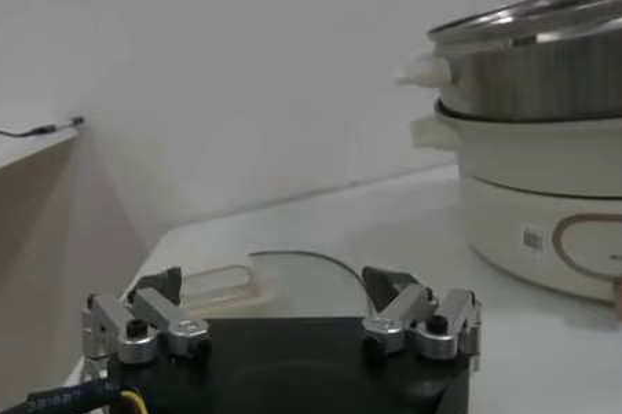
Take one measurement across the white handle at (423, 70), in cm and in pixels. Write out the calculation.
Real size ≈ 4.4 cm
Edges: (398, 70), (450, 70)
Size in pixels = 450 - 398 = 52 px
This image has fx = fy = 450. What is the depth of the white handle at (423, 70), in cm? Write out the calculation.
Depth = focal length · real size / size in pixels = 450 · 4.4 / 52 = 38.1 cm
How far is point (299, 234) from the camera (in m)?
0.606
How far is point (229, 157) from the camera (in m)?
0.736
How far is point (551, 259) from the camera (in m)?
0.338
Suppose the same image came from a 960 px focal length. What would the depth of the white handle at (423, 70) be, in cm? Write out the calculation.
Depth = focal length · real size / size in pixels = 960 · 4.4 / 52 = 81.2 cm
